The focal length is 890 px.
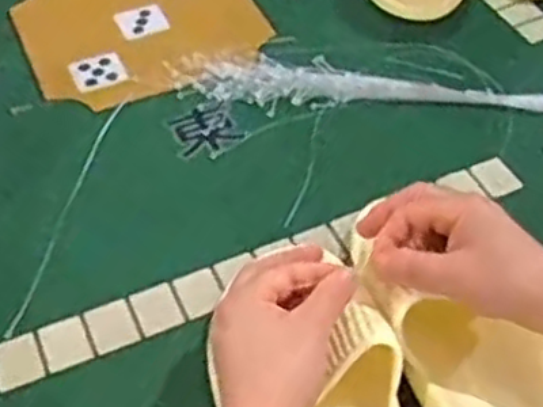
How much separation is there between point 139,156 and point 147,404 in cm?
22.9

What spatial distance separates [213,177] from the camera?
0.722 metres

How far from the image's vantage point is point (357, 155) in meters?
0.722

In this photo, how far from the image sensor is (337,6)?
33.83 inches

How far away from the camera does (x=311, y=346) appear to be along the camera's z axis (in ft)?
1.635

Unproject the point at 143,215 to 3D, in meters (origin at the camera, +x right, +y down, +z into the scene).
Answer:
(-0.096, 0.008, 0.702)

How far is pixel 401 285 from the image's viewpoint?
0.538 m

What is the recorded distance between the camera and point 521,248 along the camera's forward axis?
0.512m

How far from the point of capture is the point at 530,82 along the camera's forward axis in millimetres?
755

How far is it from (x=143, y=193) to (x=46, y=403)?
0.609 ft

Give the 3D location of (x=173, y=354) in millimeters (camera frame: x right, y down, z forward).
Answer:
(-61, 96, 591)

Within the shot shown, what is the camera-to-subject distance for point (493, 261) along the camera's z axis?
51.0cm

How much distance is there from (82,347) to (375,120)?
29.3 centimetres

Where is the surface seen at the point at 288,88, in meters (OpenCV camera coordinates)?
(0.015, -0.099, 0.769)

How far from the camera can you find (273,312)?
1.658ft

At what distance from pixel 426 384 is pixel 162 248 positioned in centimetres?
23.7
